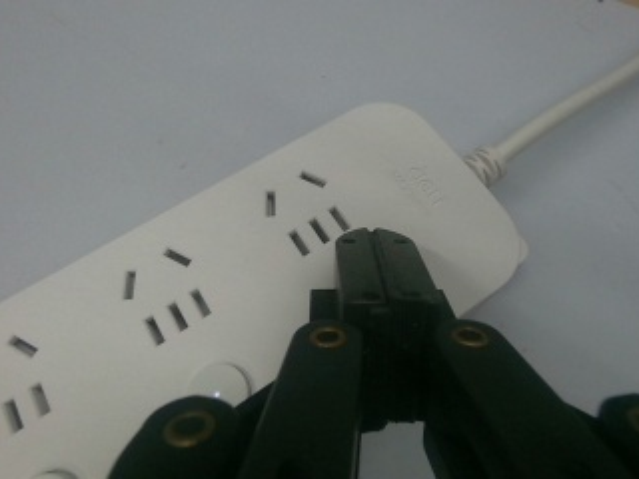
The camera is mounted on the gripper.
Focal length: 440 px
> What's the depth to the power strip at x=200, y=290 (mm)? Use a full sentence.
The range from the camera to the power strip at x=200, y=290 is 110 millimeters.
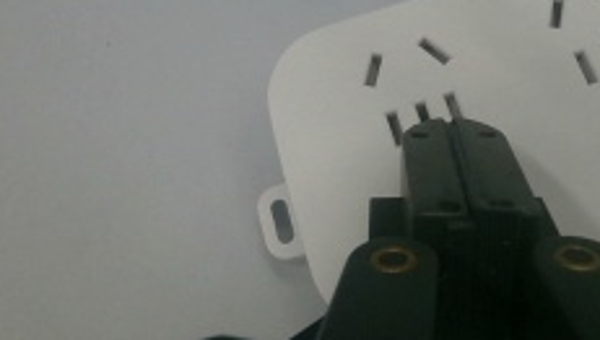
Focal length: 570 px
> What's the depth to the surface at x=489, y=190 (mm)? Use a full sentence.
The range from the camera to the surface at x=489, y=190 is 74 millimeters.
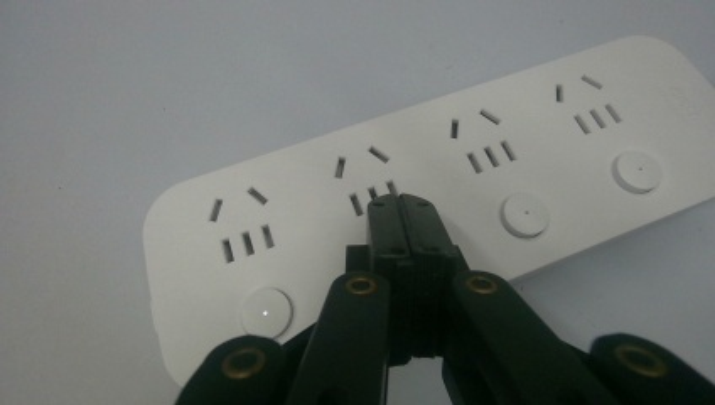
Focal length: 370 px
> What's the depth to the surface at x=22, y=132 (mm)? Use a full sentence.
The range from the camera to the surface at x=22, y=132 is 163 millimeters.
